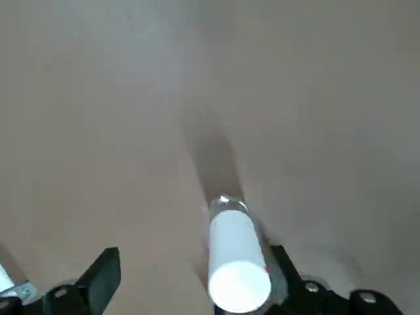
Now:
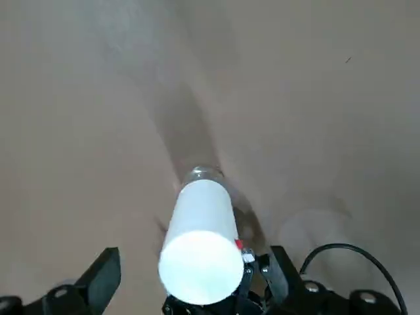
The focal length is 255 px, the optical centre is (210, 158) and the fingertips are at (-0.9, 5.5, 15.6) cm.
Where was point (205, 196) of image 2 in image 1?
[236, 227]
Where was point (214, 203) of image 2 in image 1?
[246, 235]
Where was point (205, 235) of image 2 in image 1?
[244, 264]
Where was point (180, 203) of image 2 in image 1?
[216, 232]
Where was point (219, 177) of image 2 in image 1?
[245, 207]
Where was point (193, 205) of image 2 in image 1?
[231, 236]
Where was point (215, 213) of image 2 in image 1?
[248, 245]
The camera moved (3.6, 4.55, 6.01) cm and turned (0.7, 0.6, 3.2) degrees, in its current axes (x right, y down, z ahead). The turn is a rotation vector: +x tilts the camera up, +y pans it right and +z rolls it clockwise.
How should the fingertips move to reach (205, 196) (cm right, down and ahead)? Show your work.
In image 1: (236, 227)
Lens distortion: small
With the camera's turn undone = (236, 227) rotated by (-0.7, -0.6, -3.2) degrees = (237, 229)
Disparity in y = 229 - 196 = 33 px
Pixels from centre = 229 - 158 = 71 px
Depth = (focal length · move down - pixels from centre · move ahead) / disparity = (255 · 4.55 - 71 · 6.01) / 33 = (1160.25 - 426.71) / 33 = 733.54 / 33 = 22.2 cm
Right of the camera = (x - centre x) · depth / focal length = (205 - 210) · 22.2 / 255 = -0.4 cm
Down from the camera = (y - centre y) · depth / focal length = (196 - 158) · 22.2 / 255 = 3.3 cm
Offset = (right, down, depth) - fingertips = (-0.4, 3.3, 22.2) - (-0.9, 5.5, 15.6) = (0.5, -2.2, 6.6) cm
Between the fingers? no
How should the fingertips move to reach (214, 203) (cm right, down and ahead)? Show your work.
In image 1: (246, 235)
Lens distortion: small
With the camera's turn undone = (246, 235) rotated by (-0.7, -0.6, -3.2) degrees = (248, 236)
Disparity in x = 248 - 214 = 34 px
Pixels from centre = 248 - 210 = 38 px
Depth = (focal length · move right - pixels from centre · move ahead) / disparity = (255 · 3.6 - 38 · 6.01) / 34 = (918 - 228.38) / 34 = 689.62 / 34 = 20.3 cm
Right of the camera = (x - centre x) · depth / focal length = (214 - 210) · 20.3 / 255 = 0.3 cm
Down from the camera = (y - centre y) · depth / focal length = (203 - 158) · 20.3 / 255 = 3.6 cm
Offset = (right, down, depth) - fingertips = (0.3, 3.6, 20.3) - (-0.9, 5.5, 15.6) = (1.2, -1.9, 4.7) cm
Between the fingers? no
